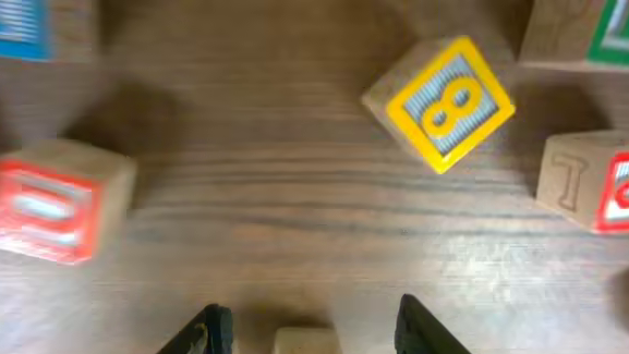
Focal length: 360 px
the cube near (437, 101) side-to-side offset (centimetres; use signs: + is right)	+4.1
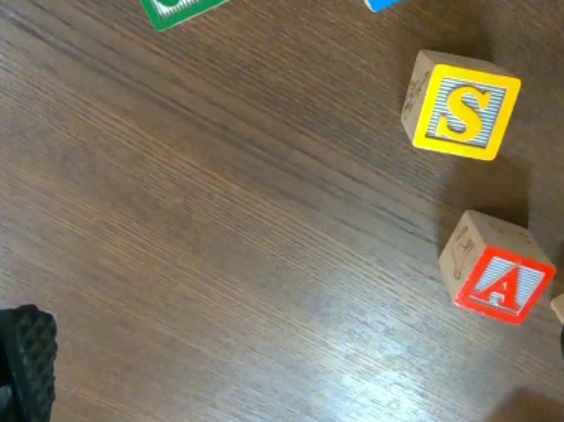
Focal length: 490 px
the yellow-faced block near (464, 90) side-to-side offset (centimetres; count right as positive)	+5.8
